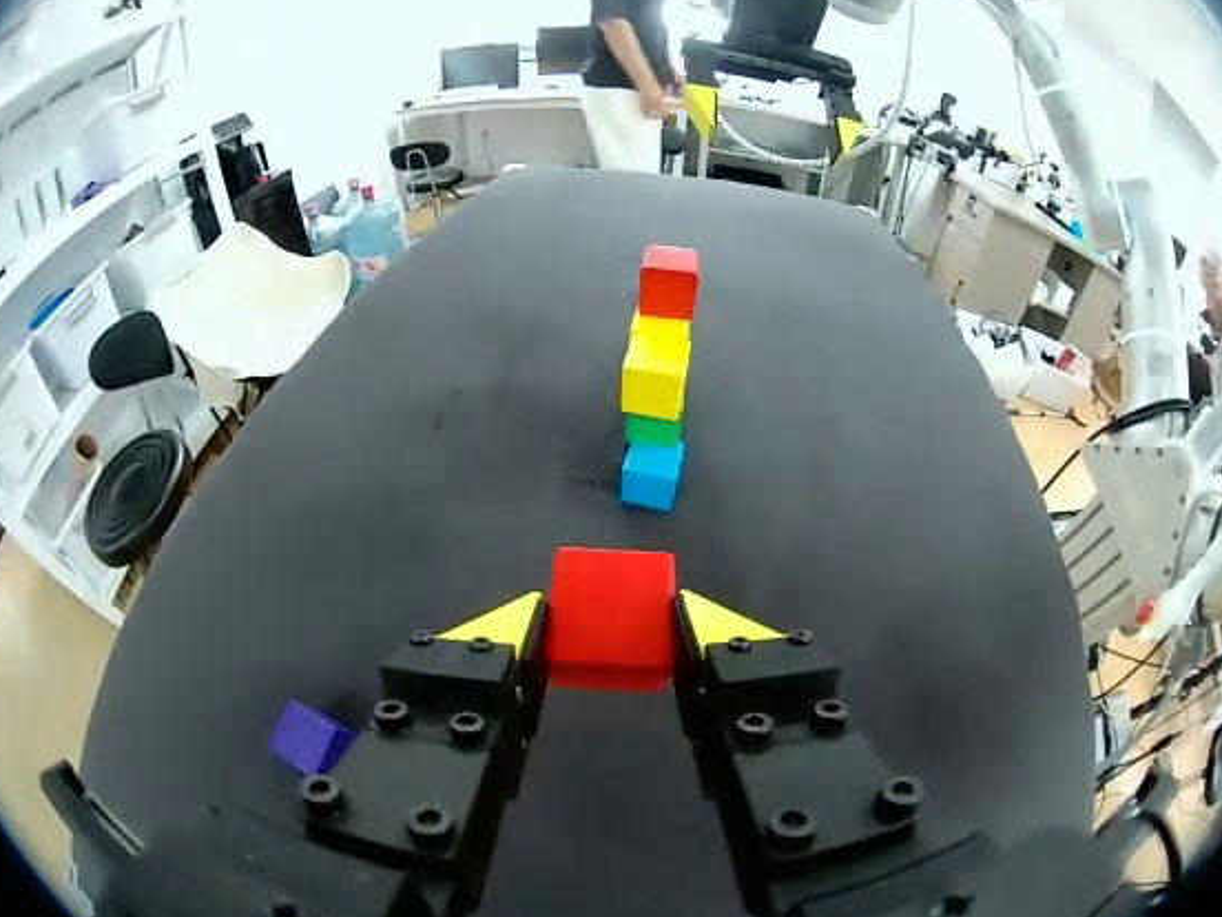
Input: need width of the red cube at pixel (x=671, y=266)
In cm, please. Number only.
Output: 2.9
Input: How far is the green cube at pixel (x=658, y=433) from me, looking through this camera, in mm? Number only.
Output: 257
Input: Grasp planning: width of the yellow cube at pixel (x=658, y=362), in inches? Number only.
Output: 1.2
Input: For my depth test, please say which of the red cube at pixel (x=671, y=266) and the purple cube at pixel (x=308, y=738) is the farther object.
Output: red cube
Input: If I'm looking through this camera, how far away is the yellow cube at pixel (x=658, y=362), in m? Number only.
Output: 0.226
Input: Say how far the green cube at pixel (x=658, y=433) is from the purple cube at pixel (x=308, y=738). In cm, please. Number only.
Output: 24.1
